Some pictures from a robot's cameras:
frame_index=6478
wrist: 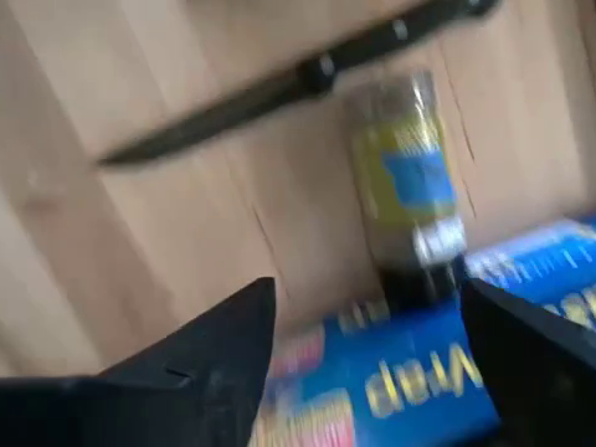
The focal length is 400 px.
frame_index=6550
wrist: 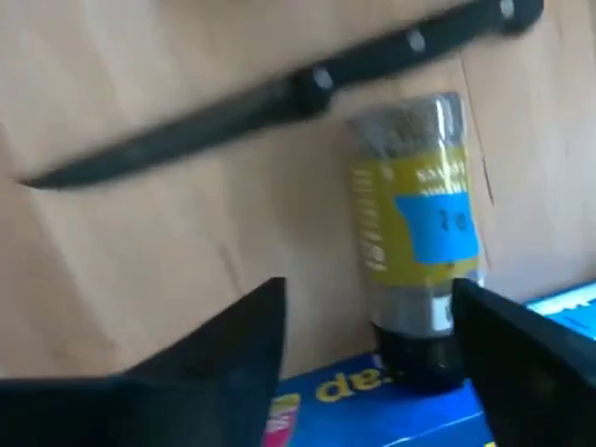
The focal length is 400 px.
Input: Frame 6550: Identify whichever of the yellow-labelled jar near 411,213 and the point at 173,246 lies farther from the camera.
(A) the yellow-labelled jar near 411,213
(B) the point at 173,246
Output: (B) the point at 173,246
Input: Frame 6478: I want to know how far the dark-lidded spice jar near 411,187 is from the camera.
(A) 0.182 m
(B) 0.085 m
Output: (A) 0.182 m
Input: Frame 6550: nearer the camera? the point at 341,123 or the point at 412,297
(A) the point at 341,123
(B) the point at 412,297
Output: (B) the point at 412,297
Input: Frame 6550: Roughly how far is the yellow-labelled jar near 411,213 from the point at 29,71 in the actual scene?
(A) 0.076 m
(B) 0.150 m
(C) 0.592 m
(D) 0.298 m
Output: (B) 0.150 m
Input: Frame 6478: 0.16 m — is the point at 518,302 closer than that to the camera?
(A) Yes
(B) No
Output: (A) Yes
